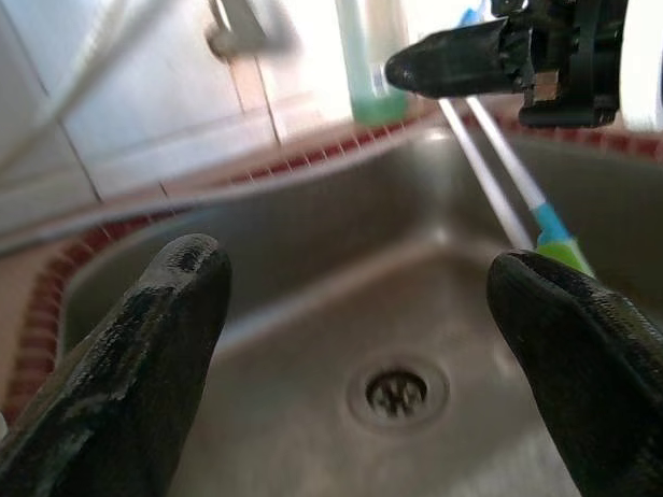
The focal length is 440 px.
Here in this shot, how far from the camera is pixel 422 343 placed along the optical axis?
0.403m

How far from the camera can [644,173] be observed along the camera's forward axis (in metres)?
0.312

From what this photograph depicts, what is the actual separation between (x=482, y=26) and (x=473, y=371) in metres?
0.278

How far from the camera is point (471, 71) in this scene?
0.621 ft

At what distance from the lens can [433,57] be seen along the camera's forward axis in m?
0.201

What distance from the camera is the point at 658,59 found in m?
0.134

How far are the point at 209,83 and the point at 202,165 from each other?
0.082m

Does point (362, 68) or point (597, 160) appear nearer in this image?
point (597, 160)

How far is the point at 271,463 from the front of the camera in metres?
0.328

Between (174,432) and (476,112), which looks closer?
(174,432)

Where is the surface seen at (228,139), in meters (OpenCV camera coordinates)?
(-0.108, -0.115, 0.456)

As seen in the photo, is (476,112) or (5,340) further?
(476,112)

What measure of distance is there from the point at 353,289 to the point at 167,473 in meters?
0.403

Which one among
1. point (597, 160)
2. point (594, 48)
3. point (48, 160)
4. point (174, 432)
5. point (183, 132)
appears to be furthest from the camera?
point (183, 132)

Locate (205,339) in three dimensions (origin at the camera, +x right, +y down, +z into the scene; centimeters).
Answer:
(-2.4, 1.7, 8.4)

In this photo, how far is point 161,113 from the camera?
41.6 cm

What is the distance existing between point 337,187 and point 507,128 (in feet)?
0.557

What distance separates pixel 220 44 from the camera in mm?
417

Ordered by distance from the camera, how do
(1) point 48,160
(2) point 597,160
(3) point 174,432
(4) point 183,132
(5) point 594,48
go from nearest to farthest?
(3) point 174,432 → (5) point 594,48 → (2) point 597,160 → (1) point 48,160 → (4) point 183,132

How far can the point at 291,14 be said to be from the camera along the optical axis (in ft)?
1.443

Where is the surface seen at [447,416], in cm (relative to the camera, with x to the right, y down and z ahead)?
(9.0, 13.2, 33.9)

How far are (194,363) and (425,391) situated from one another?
1.050 ft

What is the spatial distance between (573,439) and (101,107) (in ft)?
1.423
